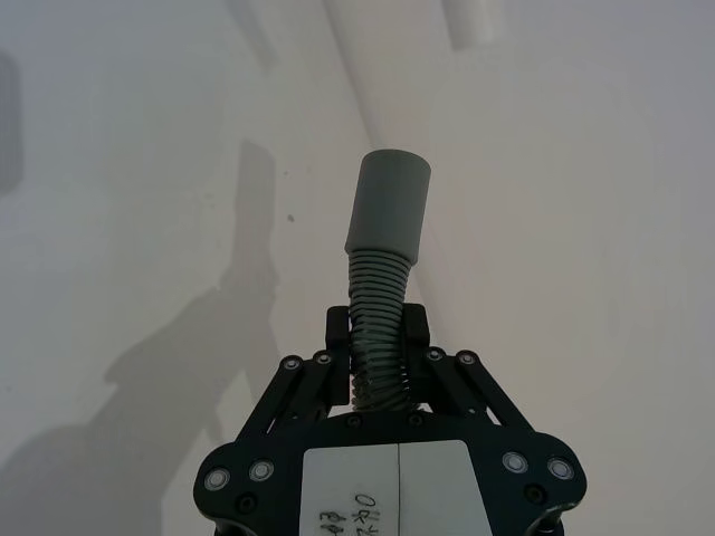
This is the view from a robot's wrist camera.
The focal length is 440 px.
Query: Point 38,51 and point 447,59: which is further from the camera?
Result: point 447,59
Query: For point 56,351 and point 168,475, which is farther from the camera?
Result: point 168,475
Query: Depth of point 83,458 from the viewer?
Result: 150 millimetres
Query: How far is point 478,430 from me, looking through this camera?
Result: 114 millimetres
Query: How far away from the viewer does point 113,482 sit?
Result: 157 millimetres
